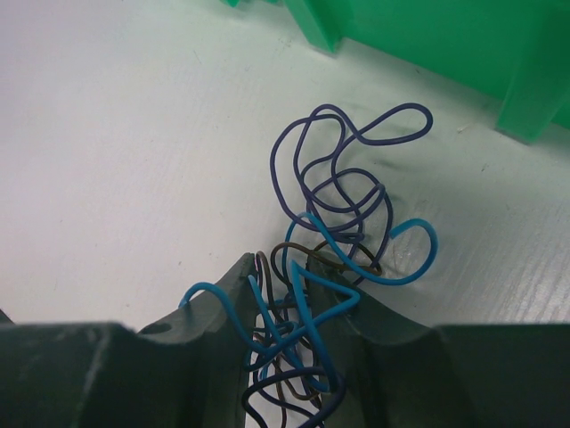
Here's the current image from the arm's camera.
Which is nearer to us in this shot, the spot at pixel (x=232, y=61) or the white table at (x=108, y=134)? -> That's the spot at pixel (x=232, y=61).
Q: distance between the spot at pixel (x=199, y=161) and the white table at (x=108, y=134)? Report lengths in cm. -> About 8.1 centimetres, straight-line.
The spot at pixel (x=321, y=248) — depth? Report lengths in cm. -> I'd say 15.3 centimetres.
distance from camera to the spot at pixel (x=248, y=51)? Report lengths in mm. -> Approximately 184 millimetres.
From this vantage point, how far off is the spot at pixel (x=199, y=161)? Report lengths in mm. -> Depth: 189 millimetres.
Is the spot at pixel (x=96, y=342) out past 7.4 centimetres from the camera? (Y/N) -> N
